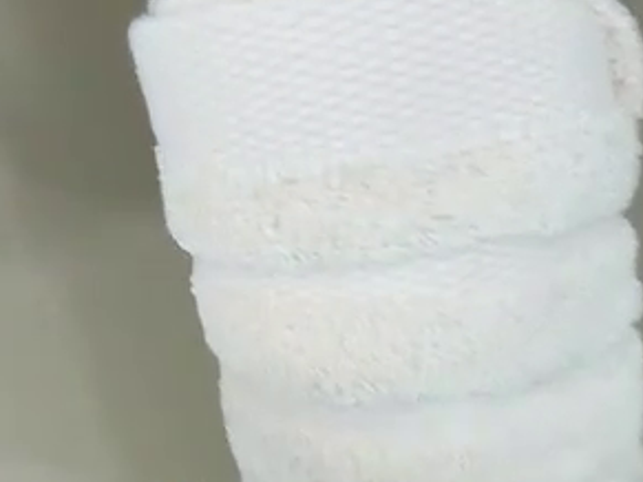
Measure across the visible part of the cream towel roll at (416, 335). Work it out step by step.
Physical size ≈ 6.2 cm
Endpoints: (207, 342), (637, 329)
Apparent size = sqrt((637 - 207)^2 + (342 - 329)^2) = 430 px
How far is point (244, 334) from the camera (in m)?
0.107
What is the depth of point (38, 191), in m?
0.150
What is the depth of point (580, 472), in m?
0.110
